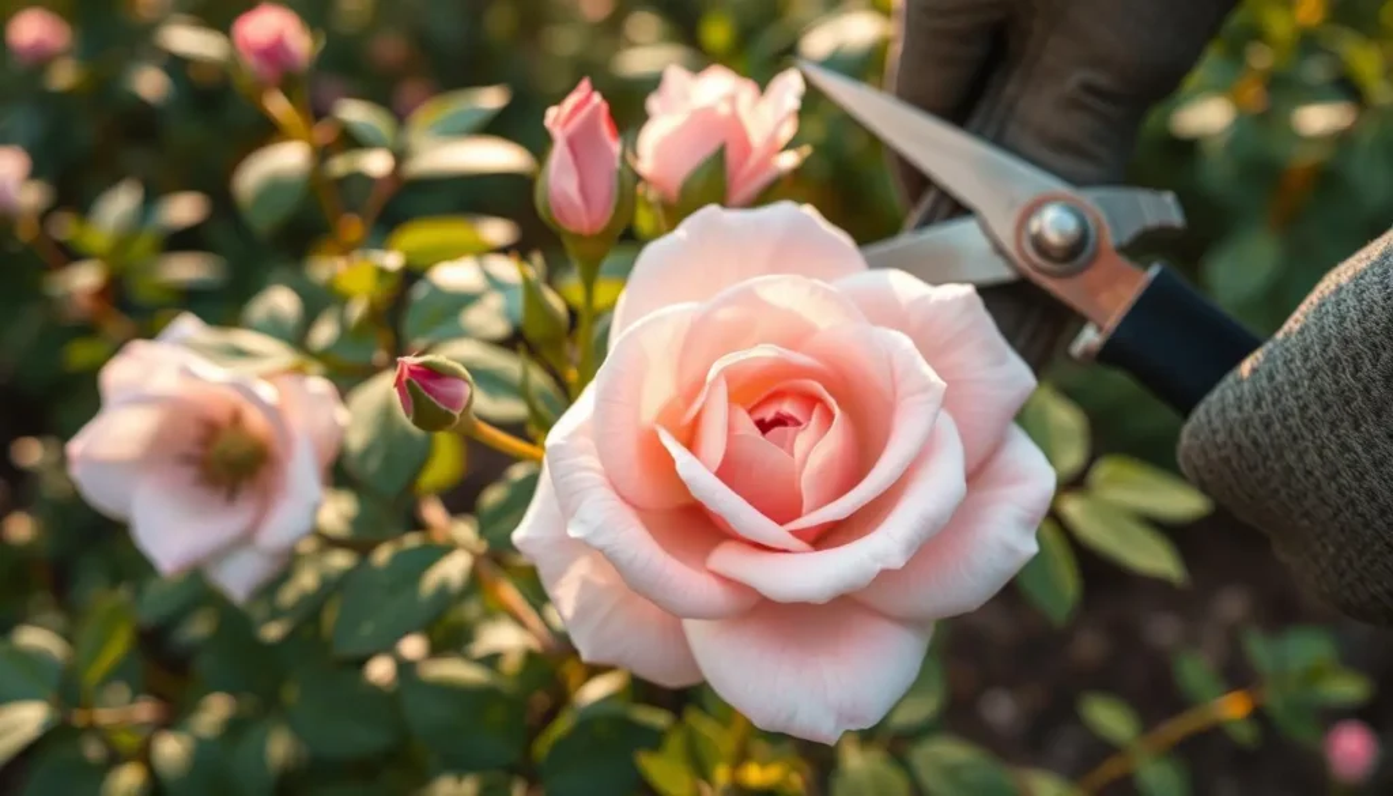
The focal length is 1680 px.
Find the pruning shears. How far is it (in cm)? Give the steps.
Pixel: (1054, 246)
Endpoints: (800, 67), (1230, 368)
Size in pixels = sqrt((1230 - 800)^2 + (368 - 67)^2) = 525 px
True size ≈ 12.4 cm
Depth = focal length * true size / size in pixels = 1680 * 12.4 / 525 = 39.7 cm
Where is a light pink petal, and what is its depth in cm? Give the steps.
Pixel: (733, 255)
Endpoints: (627, 283), (845, 233)
Size in pixels = sqrt((845 - 627)^2 + (283 - 233)^2) = 224 px
True size ≈ 4.5 cm
Depth = focal length * true size / size in pixels = 1680 * 4.5 / 224 = 33.8 cm
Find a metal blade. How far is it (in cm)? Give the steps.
Pixel: (943, 154)
Endpoints: (799, 64), (1030, 202)
Size in pixels = sqrt((1030 - 799)^2 + (202 - 64)^2) = 269 px
True size ≈ 6.5 cm
Depth = focal length * true size / size in pixels = 1680 * 6.5 / 269 = 40.6 cm
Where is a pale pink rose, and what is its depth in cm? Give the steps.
Pixel: (785, 474)
Endpoints: (646, 675), (918, 282)
Size in pixels = sqrt((918 - 646)^2 + (675 - 282)^2) = 478 px
True size ≈ 9.2 cm
Depth = focal length * true size / size in pixels = 1680 * 9.2 / 478 = 32.3 cm
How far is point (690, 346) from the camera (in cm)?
32.5
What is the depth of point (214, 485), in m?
0.43
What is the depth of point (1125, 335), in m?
0.38
